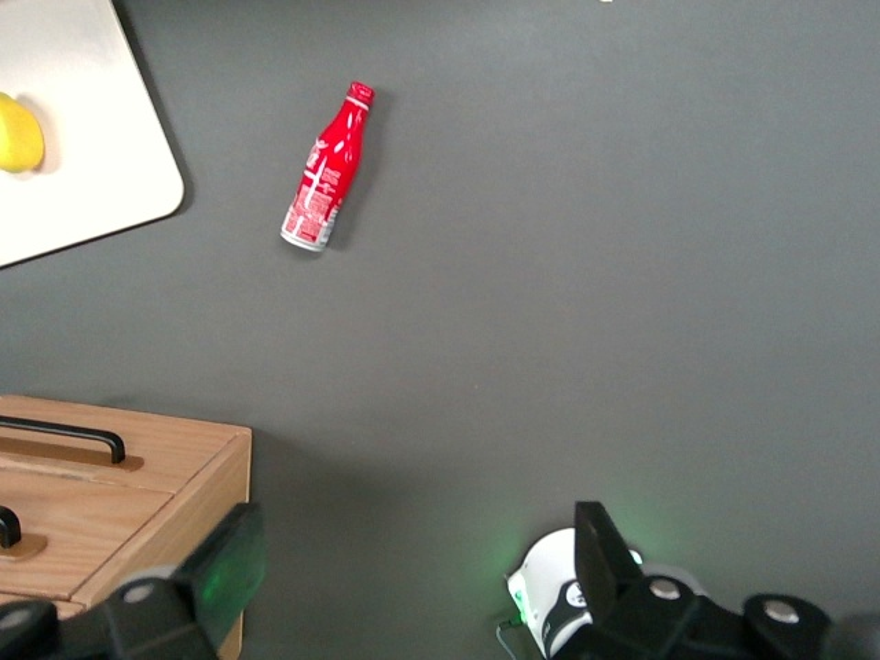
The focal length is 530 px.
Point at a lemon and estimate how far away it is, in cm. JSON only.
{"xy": [22, 129], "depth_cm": 57.8}
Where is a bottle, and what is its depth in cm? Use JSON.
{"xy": [334, 157], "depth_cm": 56.6}
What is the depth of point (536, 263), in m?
0.64
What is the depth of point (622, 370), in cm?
67.2
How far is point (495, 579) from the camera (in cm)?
74.3
